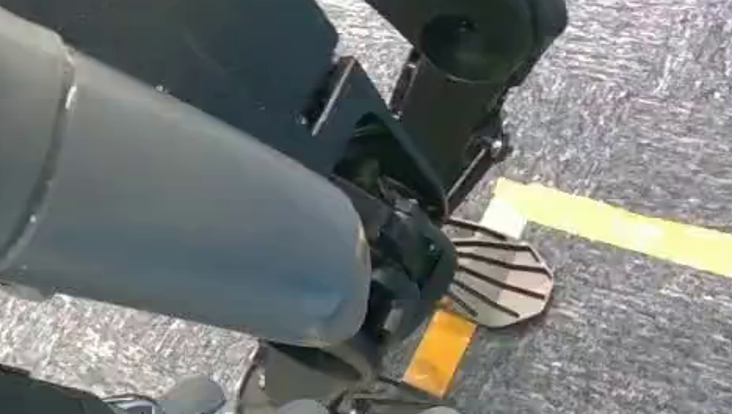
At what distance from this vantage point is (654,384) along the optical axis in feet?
2.17

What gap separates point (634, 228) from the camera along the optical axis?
728 millimetres

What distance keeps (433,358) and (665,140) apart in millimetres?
340

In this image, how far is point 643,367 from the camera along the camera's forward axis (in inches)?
26.34

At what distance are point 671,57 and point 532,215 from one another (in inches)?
9.52

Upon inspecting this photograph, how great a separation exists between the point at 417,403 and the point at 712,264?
1.052 ft

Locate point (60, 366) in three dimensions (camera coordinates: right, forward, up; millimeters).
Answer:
(-375, 784, -195)

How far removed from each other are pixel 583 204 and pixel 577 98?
0.13 meters

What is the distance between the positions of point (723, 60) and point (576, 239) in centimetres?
26.3

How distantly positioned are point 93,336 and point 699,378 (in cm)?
64.9

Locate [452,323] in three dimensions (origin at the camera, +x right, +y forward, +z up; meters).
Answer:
(0.088, 0.717, -0.123)

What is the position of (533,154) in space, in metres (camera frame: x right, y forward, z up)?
(0.182, 0.780, 0.056)

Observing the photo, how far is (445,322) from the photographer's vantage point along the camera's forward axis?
0.72m

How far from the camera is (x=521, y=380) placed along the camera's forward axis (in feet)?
2.23

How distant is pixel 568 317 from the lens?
2.292 ft

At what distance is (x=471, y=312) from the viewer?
70.7cm

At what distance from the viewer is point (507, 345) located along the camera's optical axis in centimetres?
69.5

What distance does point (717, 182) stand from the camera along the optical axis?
73.6cm
